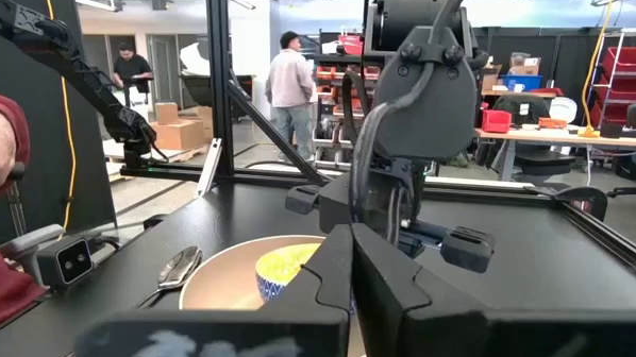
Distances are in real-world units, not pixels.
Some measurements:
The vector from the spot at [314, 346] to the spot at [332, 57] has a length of 2.2 m.
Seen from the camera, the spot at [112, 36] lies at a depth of 4.4 m.
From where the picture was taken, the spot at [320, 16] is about 4.5 m away.
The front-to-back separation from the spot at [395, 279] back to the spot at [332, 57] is 2.1 m.
